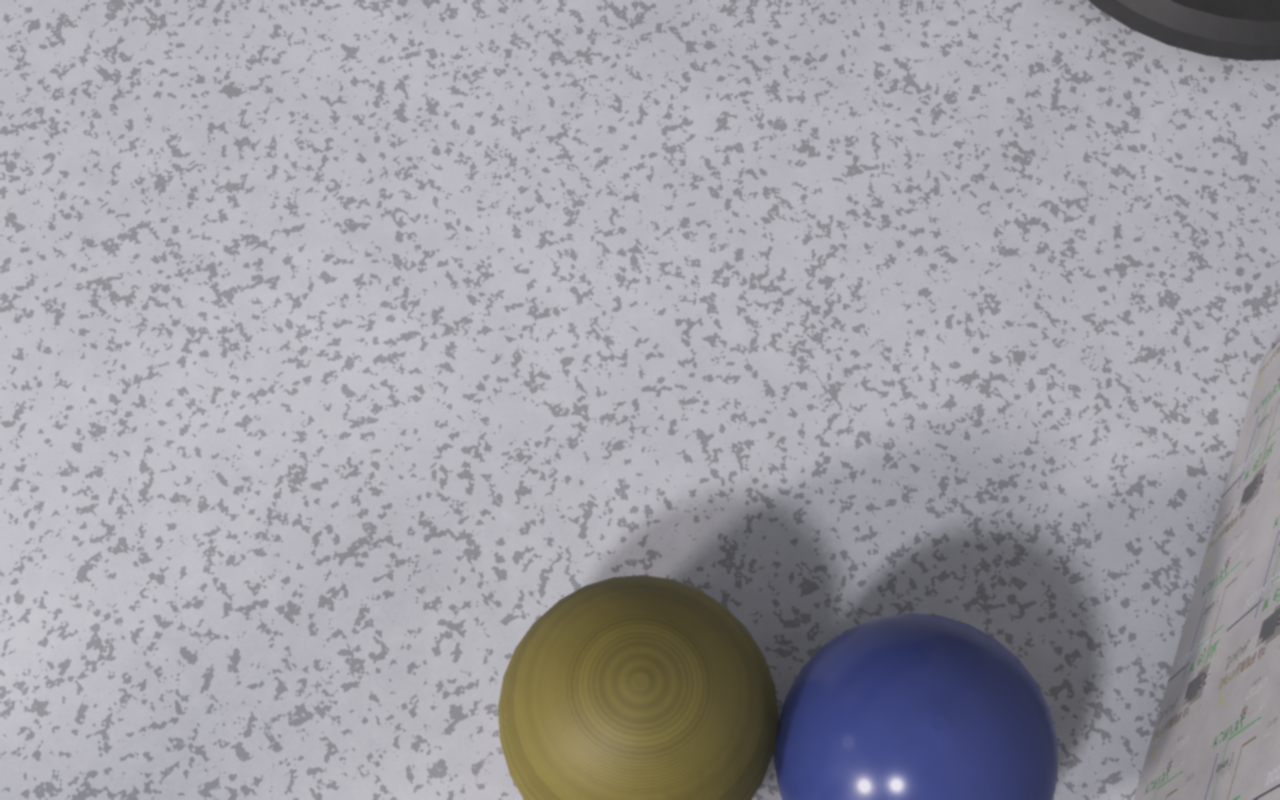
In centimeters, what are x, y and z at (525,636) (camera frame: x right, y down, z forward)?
(-2.7, 5.6, 43.2)

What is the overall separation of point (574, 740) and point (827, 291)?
16.9cm

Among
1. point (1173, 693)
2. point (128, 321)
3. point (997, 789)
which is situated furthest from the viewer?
point (128, 321)

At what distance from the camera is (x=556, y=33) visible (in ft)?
1.807

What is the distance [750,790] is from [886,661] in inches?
1.74

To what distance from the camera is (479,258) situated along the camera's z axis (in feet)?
1.709

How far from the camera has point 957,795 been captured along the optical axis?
0.401m

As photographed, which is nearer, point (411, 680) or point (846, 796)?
point (846, 796)

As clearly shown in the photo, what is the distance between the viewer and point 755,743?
0.417m

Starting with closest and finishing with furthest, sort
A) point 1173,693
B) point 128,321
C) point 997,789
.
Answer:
1. point 997,789
2. point 1173,693
3. point 128,321

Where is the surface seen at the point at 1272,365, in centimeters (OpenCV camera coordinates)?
(17.1, -0.9, 49.4)

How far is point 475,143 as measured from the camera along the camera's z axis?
535 millimetres

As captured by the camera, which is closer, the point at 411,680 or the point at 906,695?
the point at 906,695

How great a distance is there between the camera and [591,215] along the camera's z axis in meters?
0.527

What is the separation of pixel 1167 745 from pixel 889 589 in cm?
8.1

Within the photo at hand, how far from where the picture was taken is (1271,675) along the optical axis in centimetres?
37.6

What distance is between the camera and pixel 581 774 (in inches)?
16.01

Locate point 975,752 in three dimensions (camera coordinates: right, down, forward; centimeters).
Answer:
(7.4, 7.8, 40.2)

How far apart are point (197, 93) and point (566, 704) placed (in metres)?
0.236

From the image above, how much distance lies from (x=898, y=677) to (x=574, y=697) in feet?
0.239

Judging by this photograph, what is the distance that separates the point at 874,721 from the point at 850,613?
7.7 centimetres

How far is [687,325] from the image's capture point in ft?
1.686
